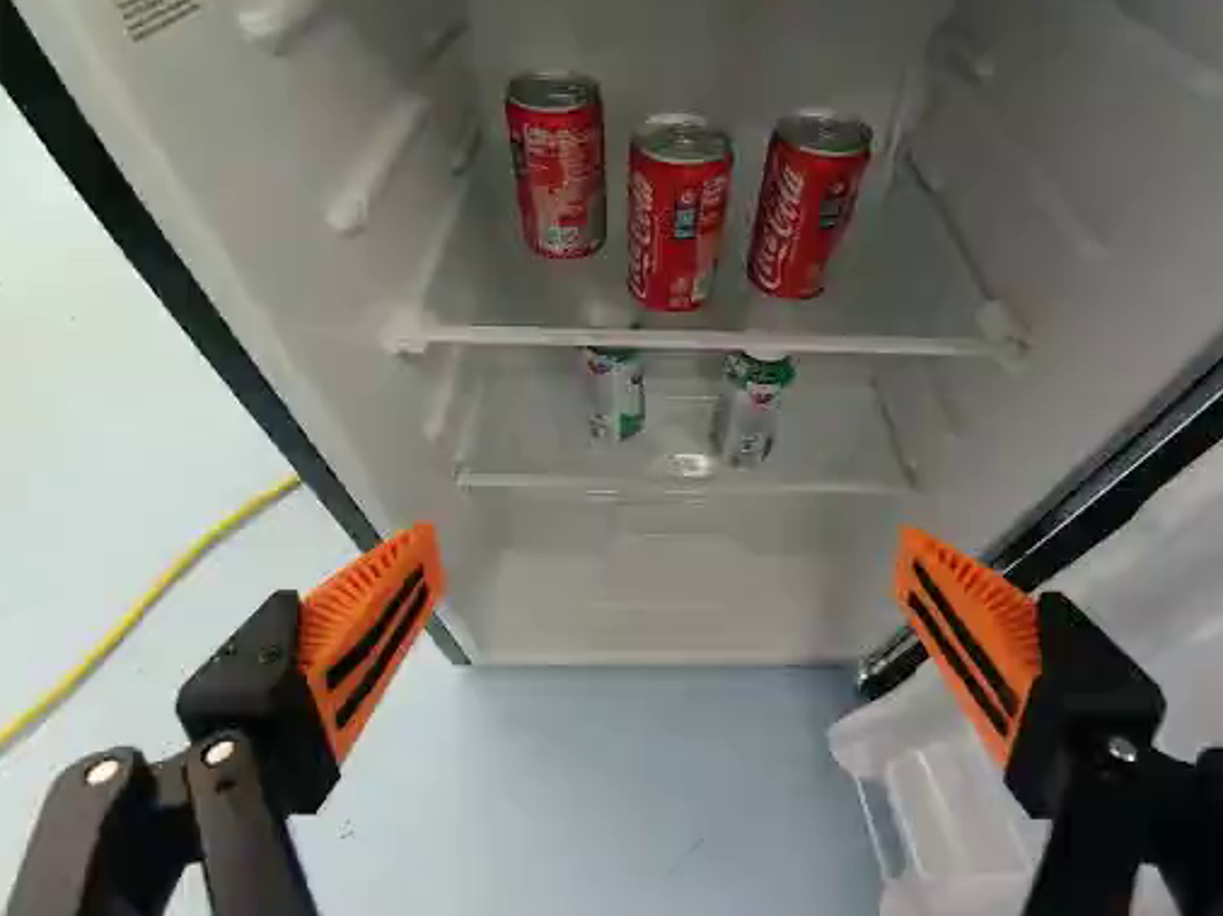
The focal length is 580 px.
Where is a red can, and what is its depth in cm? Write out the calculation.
Position in the image: (820, 151)
Endpoints: (758, 195), (851, 214)
Size in the image = √((851 - 758)² + (214 - 195)²) = 95 px
Physical size ≈ 5.6 cm
Depth = focal length × physical size / size in the image = 580 × 5.6 / 95 = 34.2 cm
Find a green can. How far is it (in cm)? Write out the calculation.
Position in the image: (755, 380)
Endpoints: (719, 399), (777, 416)
Size in the image = √((777 - 719)² + (416 - 399)²) = 60 px
Physical size ≈ 4.8 cm
Depth = focal length × physical size / size in the image = 580 × 4.8 / 60 = 46.4 cm
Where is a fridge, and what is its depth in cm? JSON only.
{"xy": [1120, 37], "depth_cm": 28.8}
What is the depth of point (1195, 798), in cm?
10.0
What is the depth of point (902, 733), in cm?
42.4
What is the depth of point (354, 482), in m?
0.327
